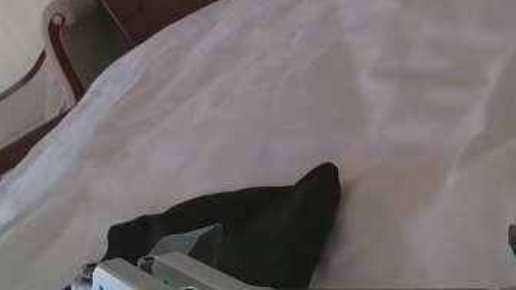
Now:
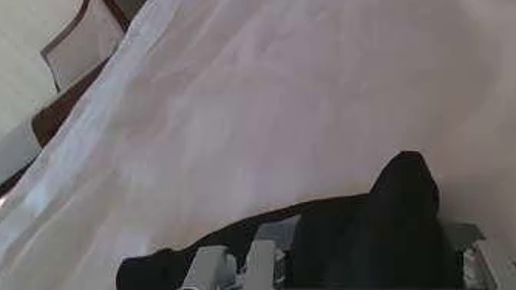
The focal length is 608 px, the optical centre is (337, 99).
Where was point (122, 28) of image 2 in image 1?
[75, 90]
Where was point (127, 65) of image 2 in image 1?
[92, 114]
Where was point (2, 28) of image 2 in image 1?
out of view
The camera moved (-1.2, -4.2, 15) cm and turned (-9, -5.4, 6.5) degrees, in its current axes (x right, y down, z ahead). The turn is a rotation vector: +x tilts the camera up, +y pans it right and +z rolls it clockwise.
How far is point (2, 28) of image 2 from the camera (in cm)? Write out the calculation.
Same point in image 1: out of view, so can't triangulate
Depth by eye ~ 365.4 cm
